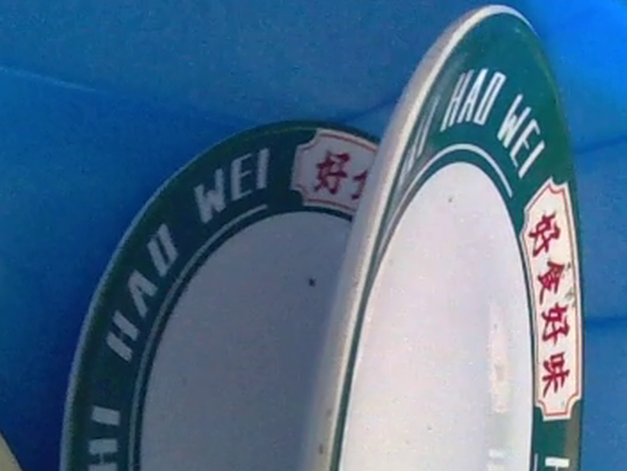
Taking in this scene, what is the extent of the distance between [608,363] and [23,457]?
18.6cm

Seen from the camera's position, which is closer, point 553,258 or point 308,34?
point 308,34

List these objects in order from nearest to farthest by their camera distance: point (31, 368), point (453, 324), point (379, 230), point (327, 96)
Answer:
point (379, 230) < point (31, 368) < point (453, 324) < point (327, 96)

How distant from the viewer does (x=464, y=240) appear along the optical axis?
15.9 cm

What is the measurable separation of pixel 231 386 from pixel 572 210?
108mm

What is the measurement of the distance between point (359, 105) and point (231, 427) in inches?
3.57

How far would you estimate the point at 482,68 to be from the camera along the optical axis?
0.134 metres

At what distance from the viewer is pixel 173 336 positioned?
5.92 inches

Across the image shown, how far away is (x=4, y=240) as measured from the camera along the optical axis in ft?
0.468

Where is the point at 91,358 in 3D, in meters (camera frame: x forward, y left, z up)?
(0.132, 0.043, -0.024)

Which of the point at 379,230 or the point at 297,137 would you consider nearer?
the point at 379,230

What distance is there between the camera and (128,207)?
0.165m

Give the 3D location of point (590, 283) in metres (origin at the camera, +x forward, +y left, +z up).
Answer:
(0.241, -0.095, -0.017)

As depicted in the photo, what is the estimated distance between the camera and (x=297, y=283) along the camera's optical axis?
183 mm

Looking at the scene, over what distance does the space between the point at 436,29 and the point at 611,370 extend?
0.140 m

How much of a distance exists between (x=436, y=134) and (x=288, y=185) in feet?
0.207

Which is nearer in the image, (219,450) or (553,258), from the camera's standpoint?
(219,450)

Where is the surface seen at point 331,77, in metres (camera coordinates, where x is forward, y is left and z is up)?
(0.173, -0.004, 0.038)

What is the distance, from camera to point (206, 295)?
6.27 inches

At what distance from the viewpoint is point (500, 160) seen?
0.524 feet

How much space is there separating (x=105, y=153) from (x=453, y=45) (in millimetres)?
90

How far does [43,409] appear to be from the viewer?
142 mm

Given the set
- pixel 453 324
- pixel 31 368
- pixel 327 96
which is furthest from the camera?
pixel 327 96
